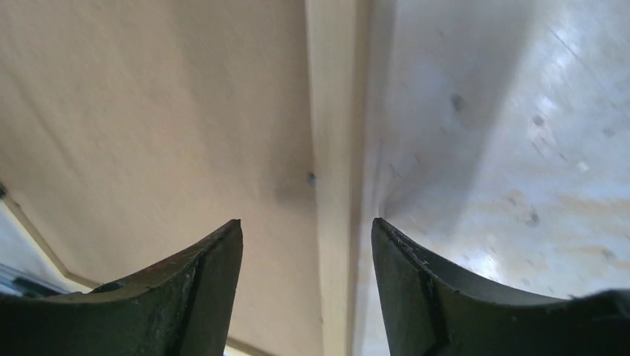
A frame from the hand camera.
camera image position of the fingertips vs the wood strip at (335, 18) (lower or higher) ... Lower.
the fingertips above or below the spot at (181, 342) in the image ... Above.
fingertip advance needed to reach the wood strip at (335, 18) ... 3 cm.
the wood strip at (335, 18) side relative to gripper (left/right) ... Right.
